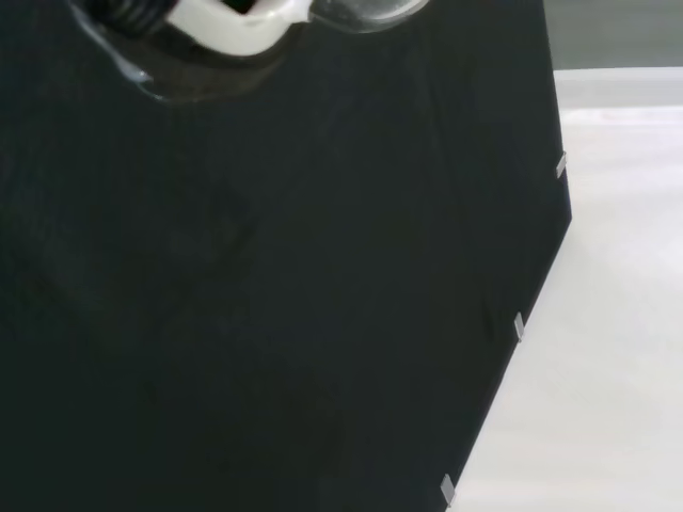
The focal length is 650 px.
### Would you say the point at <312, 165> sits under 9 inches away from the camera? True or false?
false

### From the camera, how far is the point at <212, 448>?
17.4 inches

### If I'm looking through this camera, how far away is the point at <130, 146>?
14.3 inches

